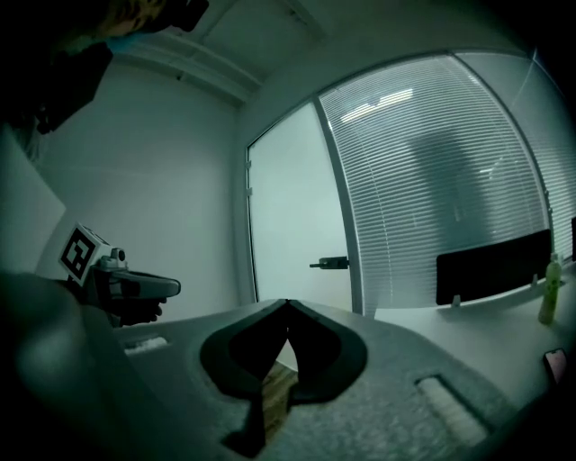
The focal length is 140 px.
I'm wondering how far point (287, 189) is from point (294, 267). (in inches) No need to be exact. Number only.
Answer:
23
Tell me how far into the scene point (287, 189) sits, measured from the camera. (in inches) No need to be exact. Number only.
Answer:
40
I need to know: is point (228, 254) nearer the camera than point (389, 161) is?
Answer:
No
Depth reading at point (294, 267)? (in inches) No need to be exact. Number only.
Answer:
37
